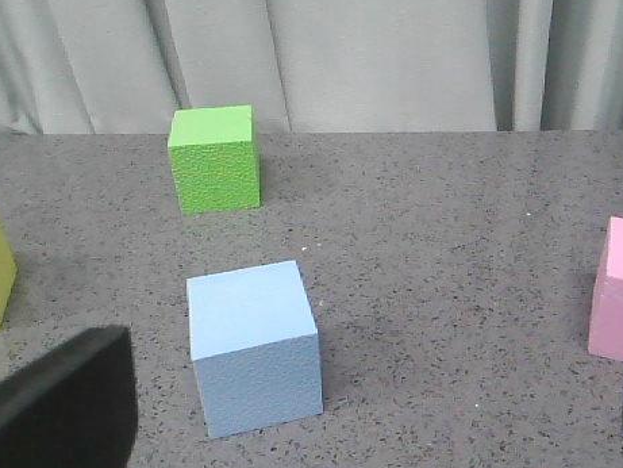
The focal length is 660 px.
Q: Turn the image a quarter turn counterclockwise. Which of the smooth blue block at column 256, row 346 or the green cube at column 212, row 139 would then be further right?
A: The smooth blue block.
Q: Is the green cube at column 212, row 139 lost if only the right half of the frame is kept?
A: Yes.
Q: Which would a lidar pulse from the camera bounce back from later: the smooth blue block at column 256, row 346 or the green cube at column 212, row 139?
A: The green cube.
